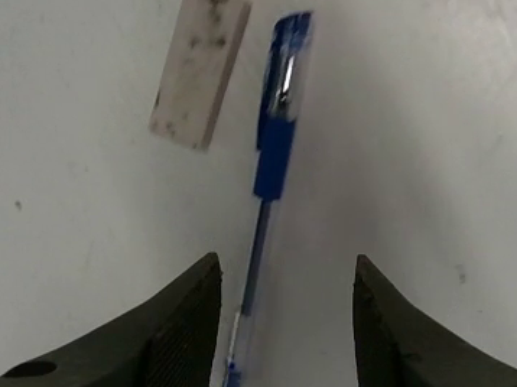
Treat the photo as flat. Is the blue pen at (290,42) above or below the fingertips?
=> In the photo, the blue pen at (290,42) is above the fingertips.
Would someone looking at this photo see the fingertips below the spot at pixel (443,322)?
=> No.
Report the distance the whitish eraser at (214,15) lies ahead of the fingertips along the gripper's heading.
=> 8.3cm ahead.
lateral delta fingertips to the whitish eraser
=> 2.5cm left, approximately.
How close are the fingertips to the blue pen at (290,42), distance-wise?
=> Looks like 8.1cm.
